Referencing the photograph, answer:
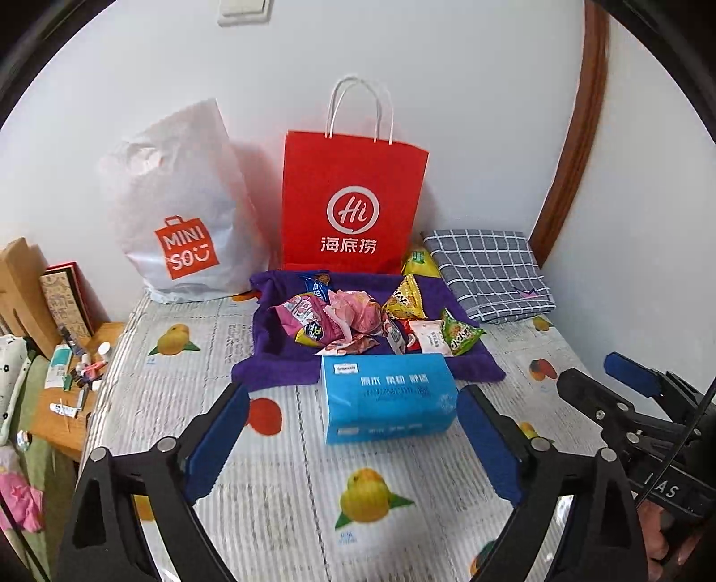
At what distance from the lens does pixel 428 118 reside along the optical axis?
41.9cm

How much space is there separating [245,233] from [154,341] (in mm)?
224

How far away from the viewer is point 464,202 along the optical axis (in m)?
0.563

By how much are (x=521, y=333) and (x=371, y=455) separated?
408 millimetres

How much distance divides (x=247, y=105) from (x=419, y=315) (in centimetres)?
45.5

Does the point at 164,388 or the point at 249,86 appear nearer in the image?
the point at 164,388

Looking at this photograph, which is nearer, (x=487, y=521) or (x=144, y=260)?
(x=487, y=521)

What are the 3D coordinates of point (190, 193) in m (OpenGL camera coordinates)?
(-0.216, 0.157, -0.298)

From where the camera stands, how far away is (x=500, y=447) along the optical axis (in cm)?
7.0

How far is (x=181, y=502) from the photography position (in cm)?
4.4

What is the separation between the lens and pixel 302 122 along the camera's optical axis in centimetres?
39.0

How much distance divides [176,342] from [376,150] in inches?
16.40

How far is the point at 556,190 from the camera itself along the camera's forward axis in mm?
544

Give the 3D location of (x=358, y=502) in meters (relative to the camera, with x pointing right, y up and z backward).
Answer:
(0.006, -0.195, -0.233)

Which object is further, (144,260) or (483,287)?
(483,287)

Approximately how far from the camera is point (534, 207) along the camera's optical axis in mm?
600

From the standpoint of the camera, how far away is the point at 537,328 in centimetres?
51.6

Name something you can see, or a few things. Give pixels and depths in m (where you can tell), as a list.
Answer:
- white plastic shopping bag (179,214): 0.315 m
- red paper bag (353,210): 0.420 m
- yellow packet (417,264): 0.538 m
- wooden side table (56,427)
- purple cloth (268,341): 0.345 m
- folded grey checked cloth (487,273): 0.560 m
